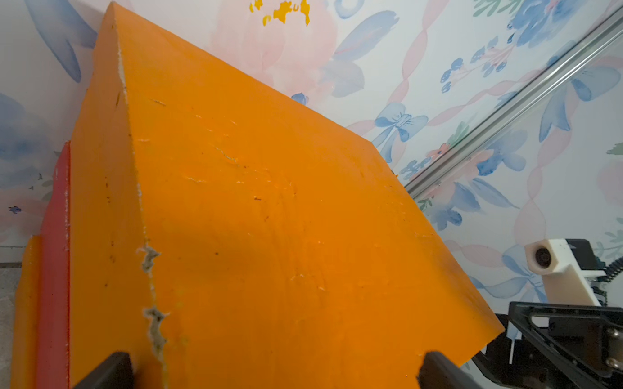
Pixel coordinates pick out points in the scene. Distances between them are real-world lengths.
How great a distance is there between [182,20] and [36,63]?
5.18 inches

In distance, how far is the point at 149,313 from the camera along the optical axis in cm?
9.1

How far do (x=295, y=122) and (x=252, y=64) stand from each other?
0.396 ft

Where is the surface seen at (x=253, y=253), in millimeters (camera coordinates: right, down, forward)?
(-27, 25, 136)

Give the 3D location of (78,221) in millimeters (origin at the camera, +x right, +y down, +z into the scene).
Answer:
(-141, 15, 168)

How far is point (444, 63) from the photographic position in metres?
0.488

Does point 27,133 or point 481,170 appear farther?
point 481,170

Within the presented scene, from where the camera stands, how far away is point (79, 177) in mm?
183

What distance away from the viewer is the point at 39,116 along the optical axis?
0.269 metres

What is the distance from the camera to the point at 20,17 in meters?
0.214

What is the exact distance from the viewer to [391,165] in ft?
2.240

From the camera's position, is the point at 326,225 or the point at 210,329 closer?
the point at 210,329

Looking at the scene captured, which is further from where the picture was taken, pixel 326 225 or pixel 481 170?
pixel 481 170

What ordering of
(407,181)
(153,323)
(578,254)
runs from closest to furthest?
(153,323), (578,254), (407,181)

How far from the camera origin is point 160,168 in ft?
0.414

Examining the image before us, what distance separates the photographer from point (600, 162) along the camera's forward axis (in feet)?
1.955

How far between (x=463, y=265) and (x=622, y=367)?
0.502 metres

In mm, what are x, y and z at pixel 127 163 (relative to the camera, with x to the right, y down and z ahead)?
(-81, -13, 124)

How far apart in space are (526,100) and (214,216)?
71.7 centimetres

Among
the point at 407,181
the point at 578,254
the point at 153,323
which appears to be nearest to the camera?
the point at 153,323

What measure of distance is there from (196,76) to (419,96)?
16.91 inches

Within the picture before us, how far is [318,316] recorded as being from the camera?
0.467 ft

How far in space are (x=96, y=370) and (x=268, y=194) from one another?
0.357 ft
